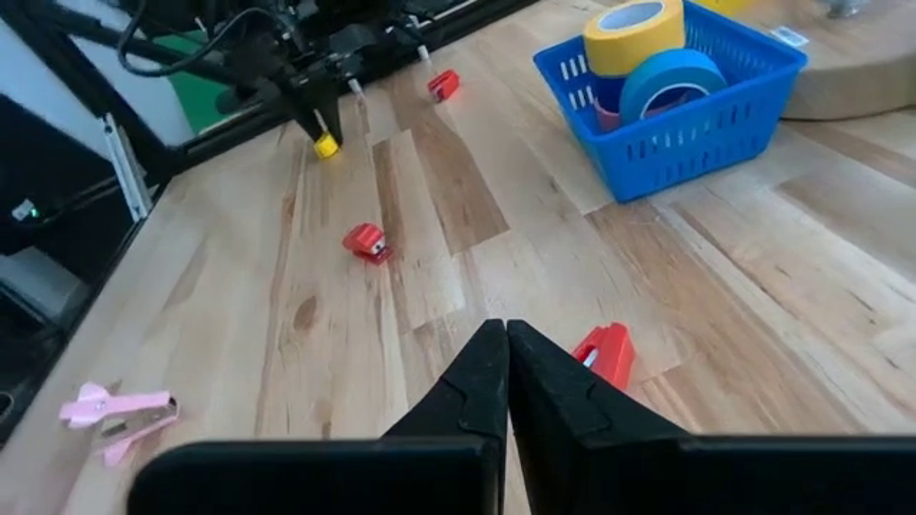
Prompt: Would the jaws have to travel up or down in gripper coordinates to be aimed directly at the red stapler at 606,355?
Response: The gripper should go down.

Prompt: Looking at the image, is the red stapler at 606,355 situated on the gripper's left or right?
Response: Easy: right.

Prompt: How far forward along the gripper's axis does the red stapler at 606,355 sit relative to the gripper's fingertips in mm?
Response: Estimated 76mm.

